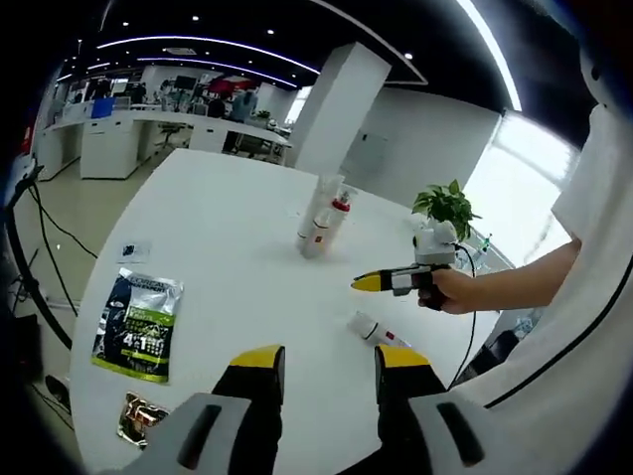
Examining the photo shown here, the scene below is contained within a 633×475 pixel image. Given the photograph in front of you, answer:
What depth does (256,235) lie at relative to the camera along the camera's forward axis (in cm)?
45.1

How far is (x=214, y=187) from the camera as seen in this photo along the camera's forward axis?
571 mm

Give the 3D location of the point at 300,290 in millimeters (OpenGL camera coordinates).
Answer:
(-28, -92, -358)

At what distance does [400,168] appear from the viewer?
283.7 cm

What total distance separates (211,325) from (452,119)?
3.278 m

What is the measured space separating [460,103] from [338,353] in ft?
10.977

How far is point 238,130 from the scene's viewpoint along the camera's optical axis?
204.2 centimetres

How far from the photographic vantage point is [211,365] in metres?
0.185

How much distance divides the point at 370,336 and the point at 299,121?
10.199 ft

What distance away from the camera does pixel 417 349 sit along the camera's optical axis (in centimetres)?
32.8

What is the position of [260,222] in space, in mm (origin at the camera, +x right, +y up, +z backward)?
(-137, 39, -505)

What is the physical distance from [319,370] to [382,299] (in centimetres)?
24.0

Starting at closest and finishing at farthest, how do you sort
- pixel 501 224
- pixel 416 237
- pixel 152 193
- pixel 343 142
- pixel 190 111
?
1. pixel 416 237
2. pixel 152 193
3. pixel 501 224
4. pixel 343 142
5. pixel 190 111

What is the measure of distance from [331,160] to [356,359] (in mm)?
2893

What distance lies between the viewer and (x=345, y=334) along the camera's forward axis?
30.9cm

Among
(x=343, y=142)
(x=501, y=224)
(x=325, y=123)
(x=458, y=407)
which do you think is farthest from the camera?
(x=343, y=142)

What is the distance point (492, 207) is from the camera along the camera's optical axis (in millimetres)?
1765

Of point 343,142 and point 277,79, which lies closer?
point 343,142

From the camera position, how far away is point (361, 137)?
3297 millimetres

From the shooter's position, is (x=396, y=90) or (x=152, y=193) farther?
(x=396, y=90)

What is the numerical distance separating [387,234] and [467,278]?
56.4 centimetres

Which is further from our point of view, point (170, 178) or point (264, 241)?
point (170, 178)

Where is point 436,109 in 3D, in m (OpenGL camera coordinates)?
(1.737, 1.939, -2.315)
